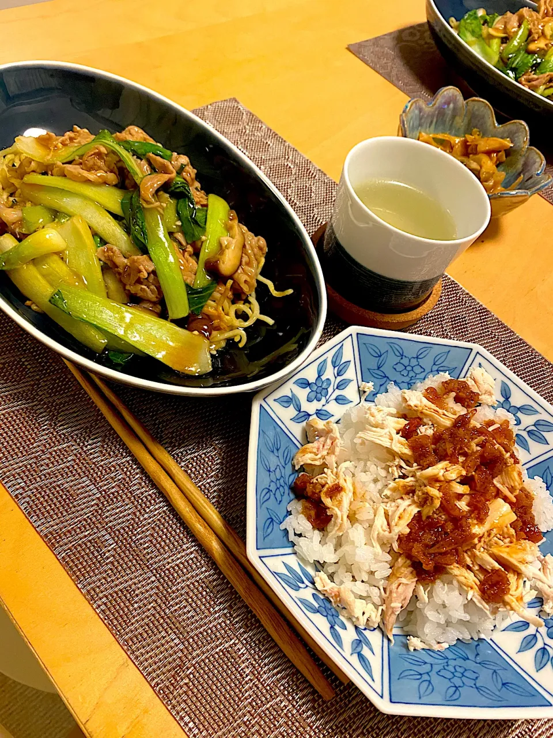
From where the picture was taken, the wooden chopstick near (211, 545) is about 29.8 centimeters away.
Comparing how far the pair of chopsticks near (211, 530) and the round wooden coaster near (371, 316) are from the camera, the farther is the round wooden coaster.
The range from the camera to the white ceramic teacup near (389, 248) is 32.8 centimeters.
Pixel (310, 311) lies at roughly 33.7 centimeters from the camera.
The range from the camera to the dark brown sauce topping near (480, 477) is 30.9 centimeters.
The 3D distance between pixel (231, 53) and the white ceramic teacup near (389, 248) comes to 25.9 centimeters.
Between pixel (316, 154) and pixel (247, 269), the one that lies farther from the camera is pixel (316, 154).
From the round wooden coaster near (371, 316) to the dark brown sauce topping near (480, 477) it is 10.4 centimeters.
